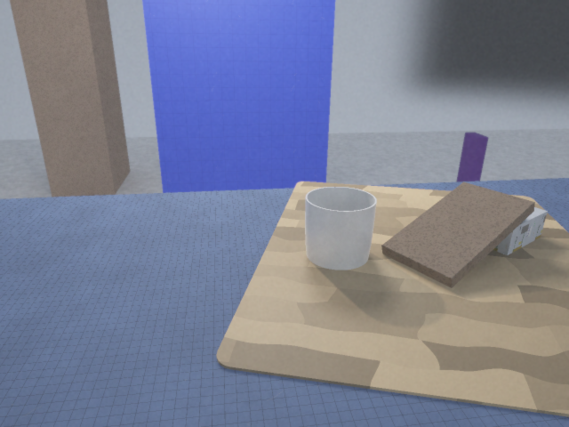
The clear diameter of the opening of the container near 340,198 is 7 centimeters.
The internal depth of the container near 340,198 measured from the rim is 6 centimeters.
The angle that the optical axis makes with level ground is 23°.
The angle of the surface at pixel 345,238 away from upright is 2°.
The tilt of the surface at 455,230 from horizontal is 17°.
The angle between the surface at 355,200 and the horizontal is 90°.
